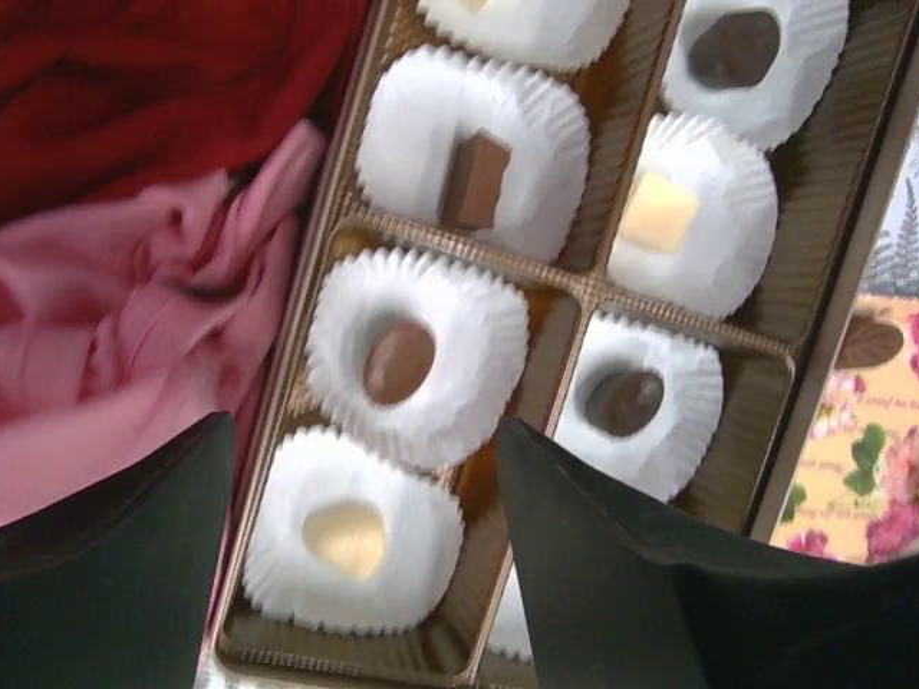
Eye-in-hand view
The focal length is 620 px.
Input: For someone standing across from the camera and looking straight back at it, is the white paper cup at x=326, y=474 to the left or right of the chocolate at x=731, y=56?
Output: right
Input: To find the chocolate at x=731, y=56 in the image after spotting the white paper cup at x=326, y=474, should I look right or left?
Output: right
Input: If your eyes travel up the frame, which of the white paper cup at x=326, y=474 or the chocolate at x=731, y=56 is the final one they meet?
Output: the chocolate
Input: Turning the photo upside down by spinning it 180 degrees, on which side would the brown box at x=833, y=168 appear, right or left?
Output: left
